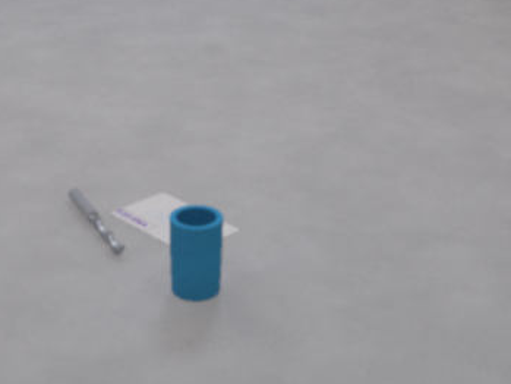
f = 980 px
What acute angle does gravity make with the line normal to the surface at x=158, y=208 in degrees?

0°

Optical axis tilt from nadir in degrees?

64°

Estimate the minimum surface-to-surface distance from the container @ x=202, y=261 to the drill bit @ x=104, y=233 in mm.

50 mm

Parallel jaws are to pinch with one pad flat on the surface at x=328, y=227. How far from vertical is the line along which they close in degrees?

0°

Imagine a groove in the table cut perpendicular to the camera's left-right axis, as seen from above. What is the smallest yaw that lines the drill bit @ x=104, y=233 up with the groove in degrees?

29°

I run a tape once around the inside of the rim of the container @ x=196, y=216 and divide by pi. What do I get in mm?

26 mm

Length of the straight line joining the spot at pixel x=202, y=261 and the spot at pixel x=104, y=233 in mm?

110 mm

